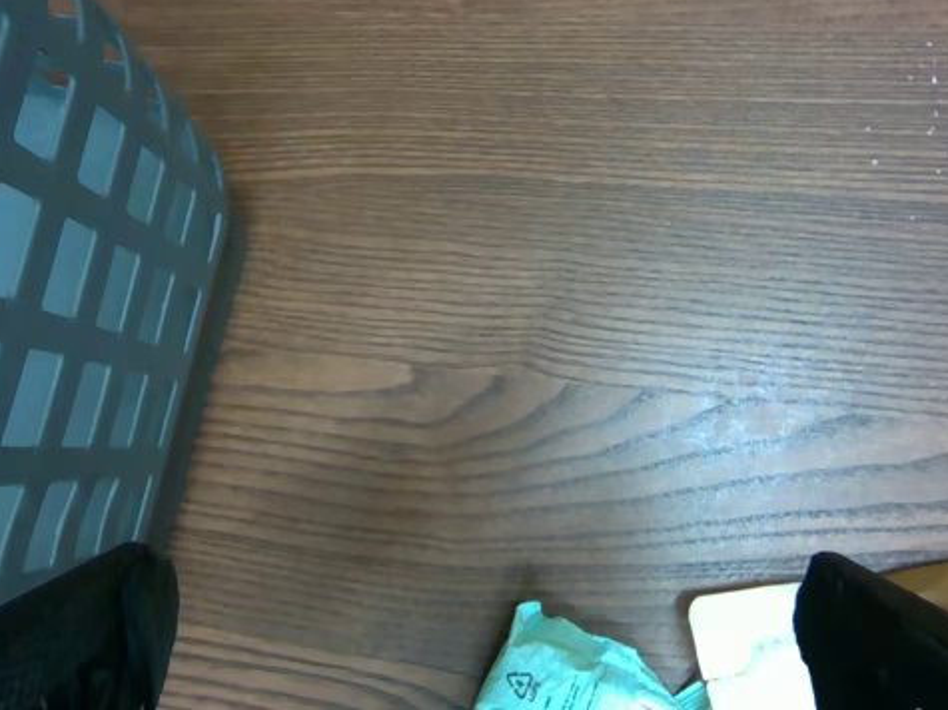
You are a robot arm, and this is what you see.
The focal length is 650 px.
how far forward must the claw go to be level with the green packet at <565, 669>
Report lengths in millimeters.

88 mm

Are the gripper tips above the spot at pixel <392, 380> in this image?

No

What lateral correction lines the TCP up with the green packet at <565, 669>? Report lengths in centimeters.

Right: 3.1 cm

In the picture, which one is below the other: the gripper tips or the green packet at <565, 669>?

The green packet at <565, 669>

